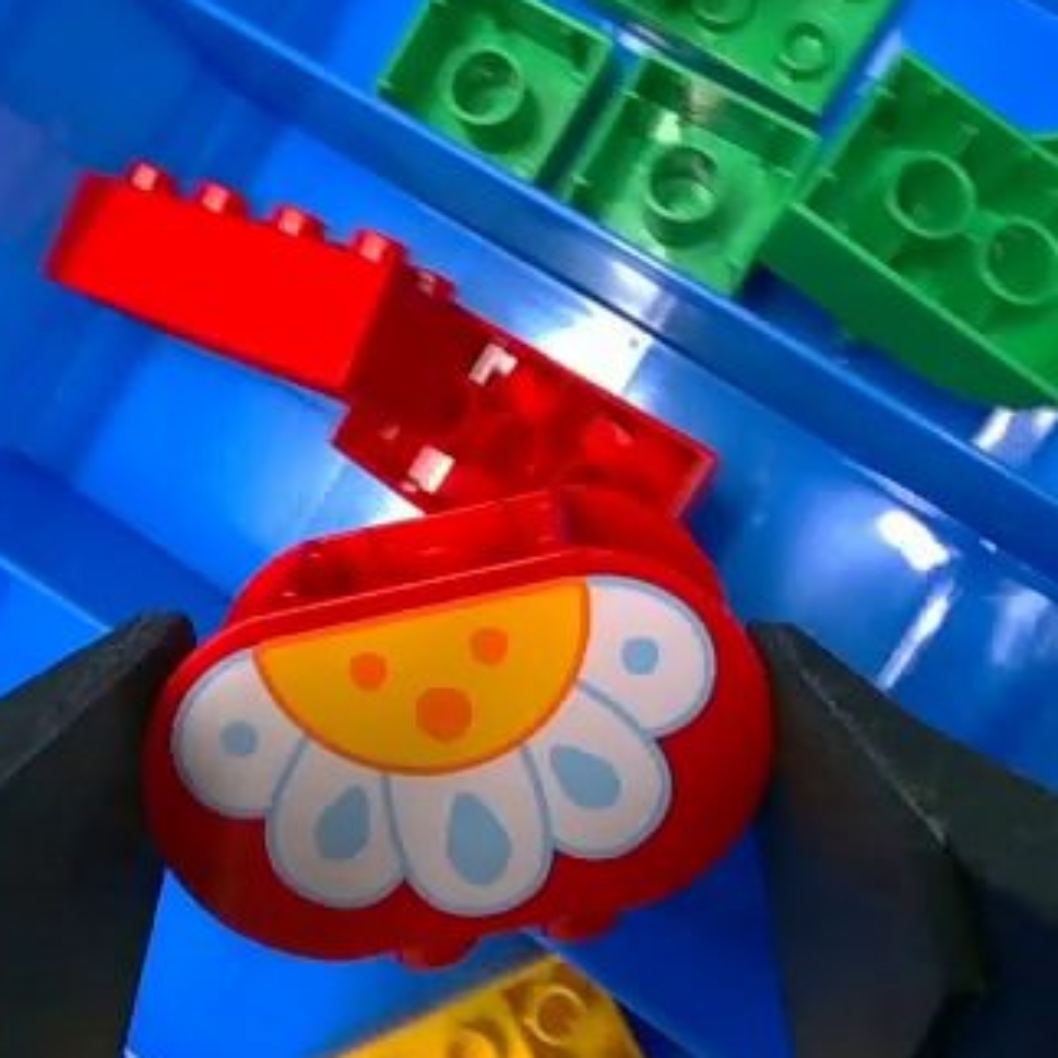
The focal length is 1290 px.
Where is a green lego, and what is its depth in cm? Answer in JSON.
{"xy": [938, 230], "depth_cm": 18.6}
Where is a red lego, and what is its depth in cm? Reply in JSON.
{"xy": [473, 722], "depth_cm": 12.1}
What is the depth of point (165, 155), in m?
0.22
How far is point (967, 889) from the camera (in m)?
0.07
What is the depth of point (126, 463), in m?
0.24
